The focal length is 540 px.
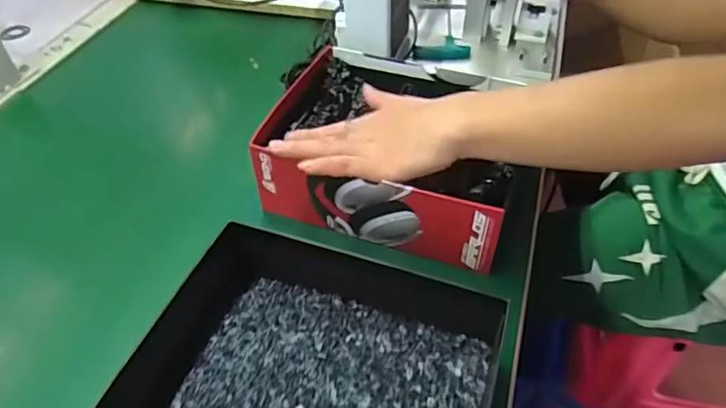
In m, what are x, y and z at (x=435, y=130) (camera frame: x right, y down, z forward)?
(0.061, -0.061, 0.455)

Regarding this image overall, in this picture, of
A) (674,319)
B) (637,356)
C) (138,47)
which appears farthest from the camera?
(637,356)

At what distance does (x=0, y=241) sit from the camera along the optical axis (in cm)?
62.2

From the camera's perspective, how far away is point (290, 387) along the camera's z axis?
1.289ft

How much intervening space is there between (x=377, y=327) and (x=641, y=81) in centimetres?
28.2

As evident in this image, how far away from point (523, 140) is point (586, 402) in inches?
30.98

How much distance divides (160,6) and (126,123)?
23.9cm

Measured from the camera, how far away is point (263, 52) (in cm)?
90.3

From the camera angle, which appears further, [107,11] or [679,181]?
[107,11]

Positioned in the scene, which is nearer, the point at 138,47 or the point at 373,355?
the point at 373,355

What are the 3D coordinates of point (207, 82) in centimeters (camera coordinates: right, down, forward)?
(-25.1, -19.6, 87.8)

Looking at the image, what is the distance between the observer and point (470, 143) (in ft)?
1.50

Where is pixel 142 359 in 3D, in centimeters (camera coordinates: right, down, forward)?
(-15.0, 10.6, 36.9)

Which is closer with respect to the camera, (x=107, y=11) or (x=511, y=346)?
(x=511, y=346)

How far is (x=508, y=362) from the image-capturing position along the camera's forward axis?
445 mm

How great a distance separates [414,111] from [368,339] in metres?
0.20

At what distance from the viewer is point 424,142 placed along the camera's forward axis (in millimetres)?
457

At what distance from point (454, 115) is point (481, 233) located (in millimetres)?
104

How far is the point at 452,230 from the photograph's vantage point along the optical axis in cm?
47.9

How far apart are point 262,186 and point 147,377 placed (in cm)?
21.6

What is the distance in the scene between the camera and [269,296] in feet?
1.51

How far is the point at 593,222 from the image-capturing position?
0.75 m

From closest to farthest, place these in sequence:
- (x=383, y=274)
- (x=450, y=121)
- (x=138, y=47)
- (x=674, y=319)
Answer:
(x=450, y=121), (x=383, y=274), (x=674, y=319), (x=138, y=47)
